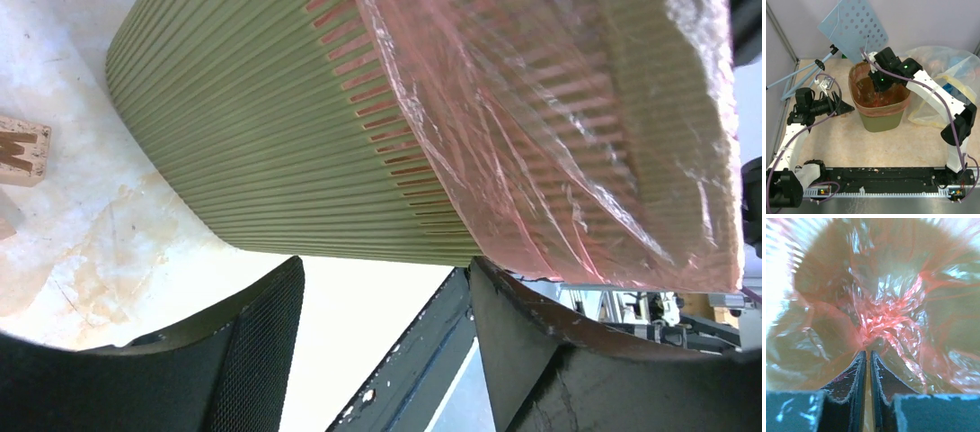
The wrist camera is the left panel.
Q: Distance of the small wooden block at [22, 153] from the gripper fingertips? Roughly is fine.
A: roughly 0.20 meters
